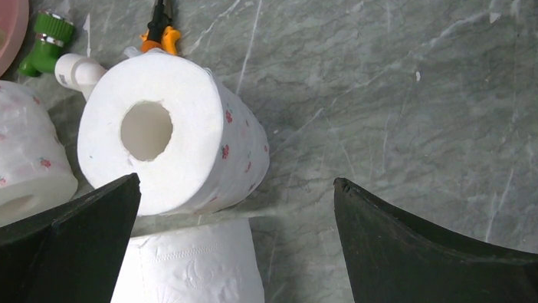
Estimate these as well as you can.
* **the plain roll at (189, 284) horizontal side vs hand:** Left
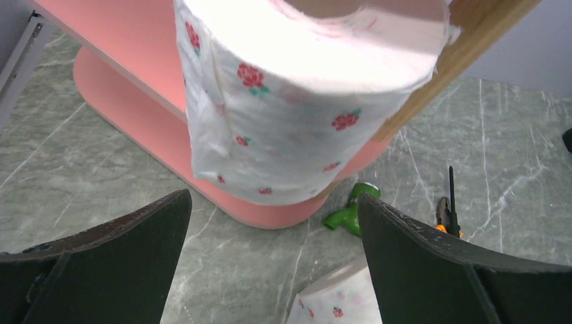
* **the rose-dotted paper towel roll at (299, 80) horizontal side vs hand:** Right
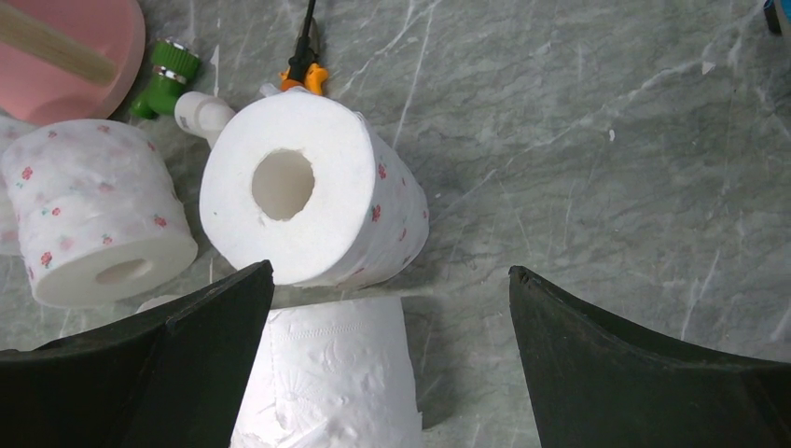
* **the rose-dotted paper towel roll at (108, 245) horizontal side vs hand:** Left
